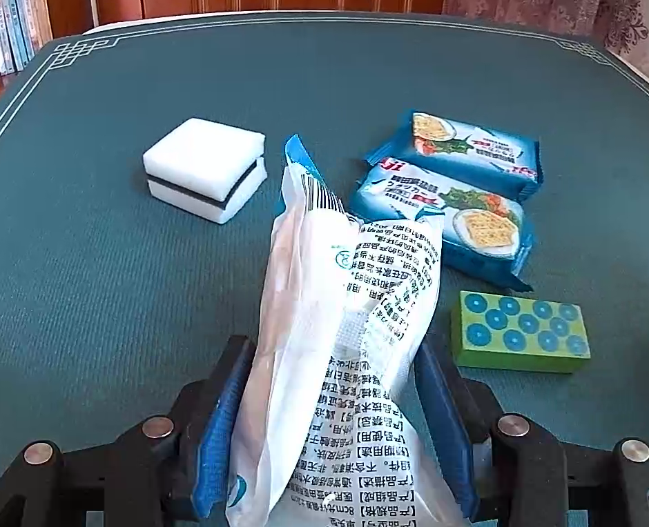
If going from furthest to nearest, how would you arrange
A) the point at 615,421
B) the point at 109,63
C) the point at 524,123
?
1. the point at 109,63
2. the point at 524,123
3. the point at 615,421

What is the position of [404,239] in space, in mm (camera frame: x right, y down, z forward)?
(23, -7, 118)

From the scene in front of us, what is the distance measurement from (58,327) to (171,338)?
0.057 metres

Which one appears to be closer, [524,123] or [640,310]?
[640,310]

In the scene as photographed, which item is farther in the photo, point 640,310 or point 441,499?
point 640,310

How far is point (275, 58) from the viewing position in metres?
0.345

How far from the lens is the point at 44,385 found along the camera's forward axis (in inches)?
5.77

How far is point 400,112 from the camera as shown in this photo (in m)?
0.294

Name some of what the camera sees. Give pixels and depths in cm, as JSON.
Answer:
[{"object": "white printed packet", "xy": [343, 356], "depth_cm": 10.1}]

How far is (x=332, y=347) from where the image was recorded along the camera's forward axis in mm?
101

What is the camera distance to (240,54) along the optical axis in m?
0.350

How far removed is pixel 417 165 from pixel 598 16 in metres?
0.656

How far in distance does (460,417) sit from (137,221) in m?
0.189

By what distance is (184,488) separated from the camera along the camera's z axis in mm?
65

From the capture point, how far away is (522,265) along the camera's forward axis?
0.195 m

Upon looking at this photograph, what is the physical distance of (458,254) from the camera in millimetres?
186

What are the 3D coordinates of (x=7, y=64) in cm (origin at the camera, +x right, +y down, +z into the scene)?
(-72.9, -43.3, 68.9)

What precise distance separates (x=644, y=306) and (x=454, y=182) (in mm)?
130
